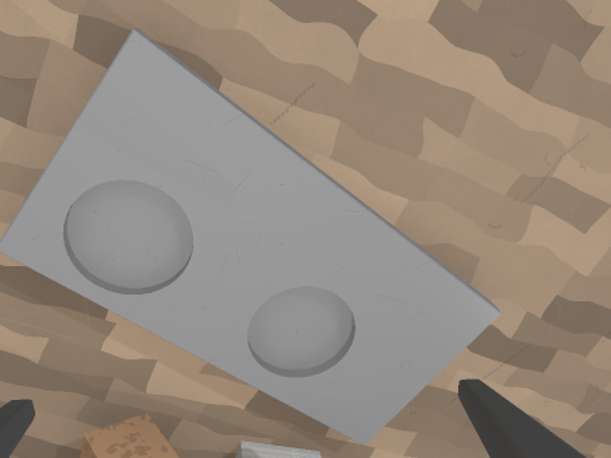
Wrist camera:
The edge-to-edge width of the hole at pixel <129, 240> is 0.038 m.
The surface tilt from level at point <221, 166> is 0°.
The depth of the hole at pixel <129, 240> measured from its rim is 0.004 m.
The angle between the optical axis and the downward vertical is 25°.
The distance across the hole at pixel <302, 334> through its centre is 0.038 m.
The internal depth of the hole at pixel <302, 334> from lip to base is 0.005 m.
